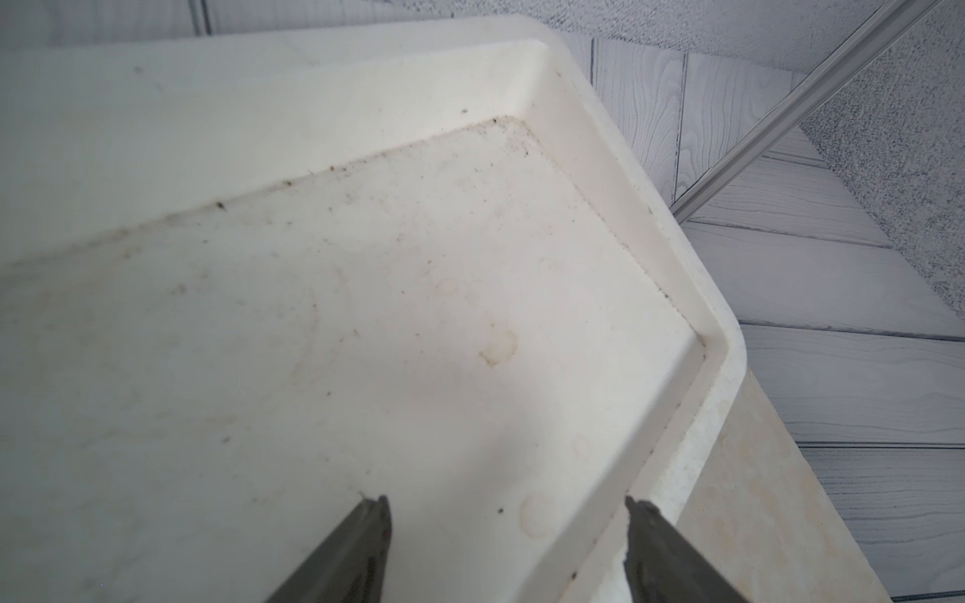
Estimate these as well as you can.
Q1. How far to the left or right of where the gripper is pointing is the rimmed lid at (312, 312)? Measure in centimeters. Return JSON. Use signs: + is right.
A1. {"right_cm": -6.3}

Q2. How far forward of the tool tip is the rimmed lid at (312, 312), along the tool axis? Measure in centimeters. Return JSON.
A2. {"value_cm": 4.4}

